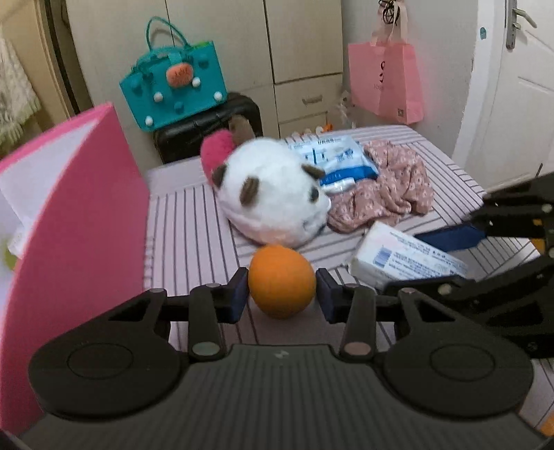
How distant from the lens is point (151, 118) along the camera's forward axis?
2.237 ft

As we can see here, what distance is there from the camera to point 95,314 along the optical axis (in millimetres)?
100

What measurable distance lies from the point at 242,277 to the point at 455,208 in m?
0.210

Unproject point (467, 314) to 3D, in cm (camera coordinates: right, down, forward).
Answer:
(8.4, 4.5, 8.6)

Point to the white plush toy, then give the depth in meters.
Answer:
(274, 194), 0.149 meters

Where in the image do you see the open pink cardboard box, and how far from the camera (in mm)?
(80, 222), 109 mm

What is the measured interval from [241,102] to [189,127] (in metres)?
0.188

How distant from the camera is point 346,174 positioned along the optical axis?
0.710 ft

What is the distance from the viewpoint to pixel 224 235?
20.9 centimetres

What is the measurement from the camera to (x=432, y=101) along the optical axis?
0.640 meters

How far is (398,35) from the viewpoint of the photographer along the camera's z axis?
0.621 m

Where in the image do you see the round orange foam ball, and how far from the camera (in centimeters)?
(281, 279), 13.7 centimeters

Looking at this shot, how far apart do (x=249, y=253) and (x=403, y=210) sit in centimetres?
12.7

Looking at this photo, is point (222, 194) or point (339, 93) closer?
point (222, 194)

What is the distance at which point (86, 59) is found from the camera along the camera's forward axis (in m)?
0.576

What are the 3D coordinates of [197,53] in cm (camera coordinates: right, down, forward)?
(-23.7, -46.1, 61.2)

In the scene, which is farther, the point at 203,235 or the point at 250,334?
the point at 203,235

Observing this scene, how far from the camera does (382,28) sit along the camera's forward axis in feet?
2.168

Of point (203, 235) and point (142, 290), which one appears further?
point (203, 235)

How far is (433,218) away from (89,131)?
286 millimetres
